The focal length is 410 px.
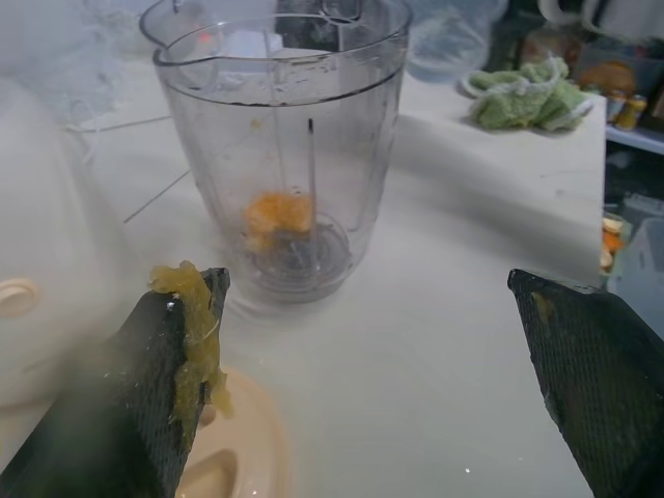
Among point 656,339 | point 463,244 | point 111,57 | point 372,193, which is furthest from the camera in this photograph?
point 111,57

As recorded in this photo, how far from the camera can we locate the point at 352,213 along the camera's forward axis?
24.3cm

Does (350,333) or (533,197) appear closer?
(350,333)

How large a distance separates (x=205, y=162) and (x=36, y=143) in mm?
82

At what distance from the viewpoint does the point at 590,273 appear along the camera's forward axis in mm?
315

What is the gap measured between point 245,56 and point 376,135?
0.106m

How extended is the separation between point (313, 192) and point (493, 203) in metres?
0.227

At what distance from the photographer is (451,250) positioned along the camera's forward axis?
329 millimetres

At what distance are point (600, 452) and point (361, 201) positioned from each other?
0.188 metres

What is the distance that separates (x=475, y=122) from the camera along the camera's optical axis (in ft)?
1.567

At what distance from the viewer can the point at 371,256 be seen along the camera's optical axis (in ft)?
1.067

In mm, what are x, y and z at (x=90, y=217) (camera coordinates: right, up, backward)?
(-132, 17, -225)

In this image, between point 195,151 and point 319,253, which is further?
point 319,253

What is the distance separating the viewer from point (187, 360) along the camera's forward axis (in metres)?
0.073

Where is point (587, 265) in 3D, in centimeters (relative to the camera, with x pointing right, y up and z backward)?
(20.4, -1.3, -32.1)

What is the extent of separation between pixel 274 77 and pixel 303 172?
1.99 inches

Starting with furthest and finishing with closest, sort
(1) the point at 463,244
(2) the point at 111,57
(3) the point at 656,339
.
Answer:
(2) the point at 111,57 → (1) the point at 463,244 → (3) the point at 656,339

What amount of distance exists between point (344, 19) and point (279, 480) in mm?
255

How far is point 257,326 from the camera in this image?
27.9 cm

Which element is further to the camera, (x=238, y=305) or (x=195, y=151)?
(x=238, y=305)

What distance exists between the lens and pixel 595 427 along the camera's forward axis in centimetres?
6.8

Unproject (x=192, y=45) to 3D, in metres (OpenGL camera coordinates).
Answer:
(-0.074, 0.110, -0.221)

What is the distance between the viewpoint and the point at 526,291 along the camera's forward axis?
0.091m
